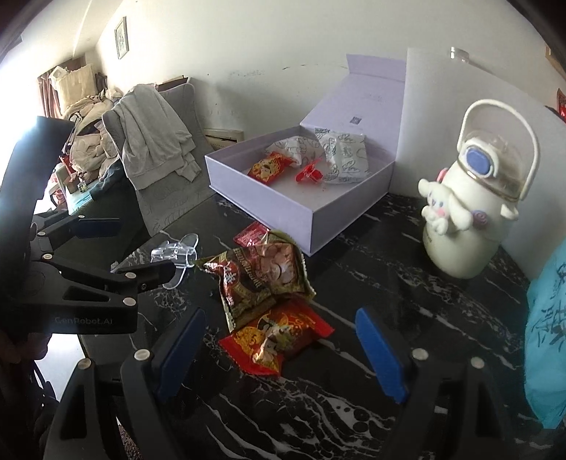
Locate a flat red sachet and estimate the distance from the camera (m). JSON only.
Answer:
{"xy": [251, 235], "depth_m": 0.263}

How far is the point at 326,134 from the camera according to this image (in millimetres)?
331

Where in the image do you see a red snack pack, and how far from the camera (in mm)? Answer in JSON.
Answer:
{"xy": [279, 337], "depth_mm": 149}

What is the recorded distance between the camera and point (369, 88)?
15.54 inches

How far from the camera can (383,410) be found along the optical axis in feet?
0.386

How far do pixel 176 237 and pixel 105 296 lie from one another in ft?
0.653

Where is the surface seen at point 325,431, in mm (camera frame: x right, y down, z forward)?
(32, 145, 111)

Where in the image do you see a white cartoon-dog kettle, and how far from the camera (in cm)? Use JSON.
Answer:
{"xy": [472, 213], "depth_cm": 14.7}

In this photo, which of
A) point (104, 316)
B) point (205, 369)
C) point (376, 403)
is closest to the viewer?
point (104, 316)

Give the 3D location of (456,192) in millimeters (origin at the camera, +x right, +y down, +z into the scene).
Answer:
(164, -39, 165)

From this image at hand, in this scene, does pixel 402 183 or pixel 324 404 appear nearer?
pixel 324 404

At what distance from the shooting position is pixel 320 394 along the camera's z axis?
135 millimetres

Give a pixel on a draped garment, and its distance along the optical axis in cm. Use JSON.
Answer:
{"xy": [155, 147], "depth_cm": 71.5}

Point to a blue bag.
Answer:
(552, 333)

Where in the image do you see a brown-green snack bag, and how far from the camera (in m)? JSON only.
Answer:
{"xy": [260, 275], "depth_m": 0.183}

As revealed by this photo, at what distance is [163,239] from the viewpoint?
0.900 ft

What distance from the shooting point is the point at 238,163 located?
377 millimetres

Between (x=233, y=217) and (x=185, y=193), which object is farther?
(x=185, y=193)

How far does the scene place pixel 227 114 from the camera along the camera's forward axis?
2.950 ft

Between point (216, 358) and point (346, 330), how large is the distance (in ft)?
0.375

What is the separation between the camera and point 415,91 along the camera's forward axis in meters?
0.231

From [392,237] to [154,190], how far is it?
80.3 cm

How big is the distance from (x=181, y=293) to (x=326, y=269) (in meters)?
0.154
